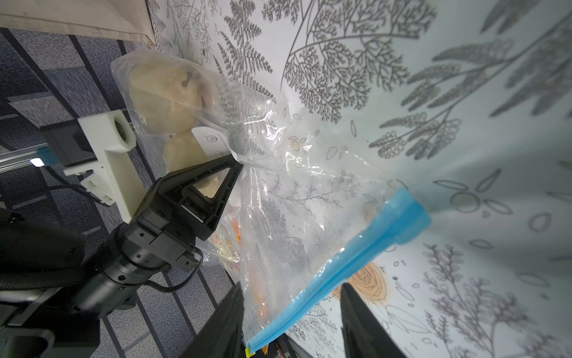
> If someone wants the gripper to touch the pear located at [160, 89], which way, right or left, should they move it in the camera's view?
left
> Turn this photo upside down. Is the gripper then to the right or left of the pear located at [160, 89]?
left
